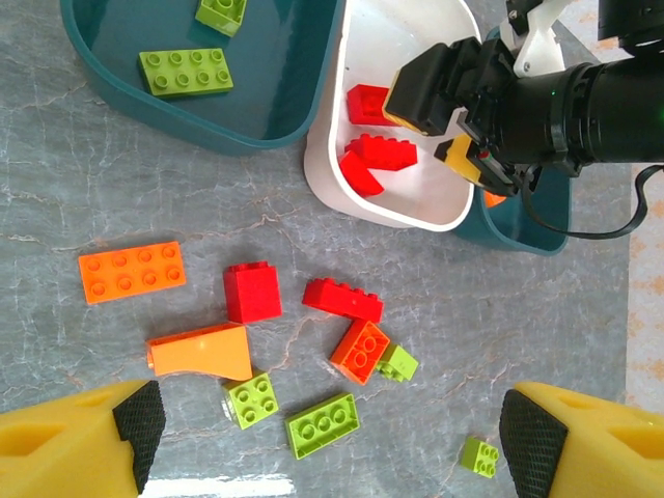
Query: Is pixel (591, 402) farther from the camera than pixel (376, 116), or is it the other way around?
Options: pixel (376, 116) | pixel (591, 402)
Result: pixel (376, 116)
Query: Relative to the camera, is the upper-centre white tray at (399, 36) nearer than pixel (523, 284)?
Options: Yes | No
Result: Yes
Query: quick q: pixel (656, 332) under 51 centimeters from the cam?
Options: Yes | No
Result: No
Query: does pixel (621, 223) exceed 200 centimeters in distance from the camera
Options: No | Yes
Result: No
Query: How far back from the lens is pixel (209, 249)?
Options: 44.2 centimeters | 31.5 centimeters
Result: 31.5 centimeters
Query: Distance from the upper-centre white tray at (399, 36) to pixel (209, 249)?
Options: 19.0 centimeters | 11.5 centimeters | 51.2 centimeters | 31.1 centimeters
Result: 31.1 centimeters
